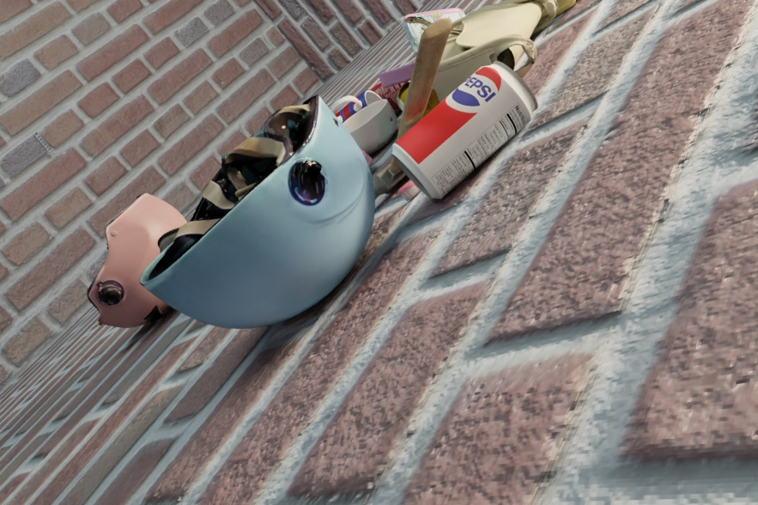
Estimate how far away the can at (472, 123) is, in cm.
75.4
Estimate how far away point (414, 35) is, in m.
1.17
